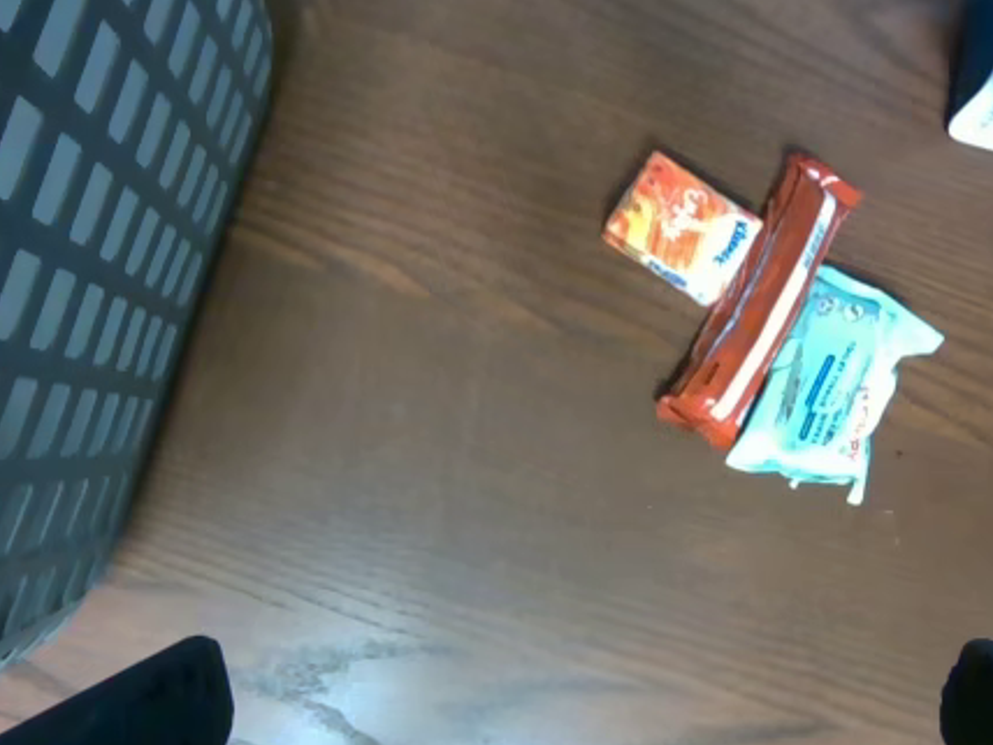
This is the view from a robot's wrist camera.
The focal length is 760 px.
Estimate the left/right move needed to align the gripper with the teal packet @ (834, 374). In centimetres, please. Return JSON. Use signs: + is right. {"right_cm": 13.7}
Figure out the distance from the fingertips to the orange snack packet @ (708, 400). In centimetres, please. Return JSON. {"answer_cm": 32.9}
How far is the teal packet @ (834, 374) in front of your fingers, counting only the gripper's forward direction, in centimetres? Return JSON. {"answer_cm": 31.0}
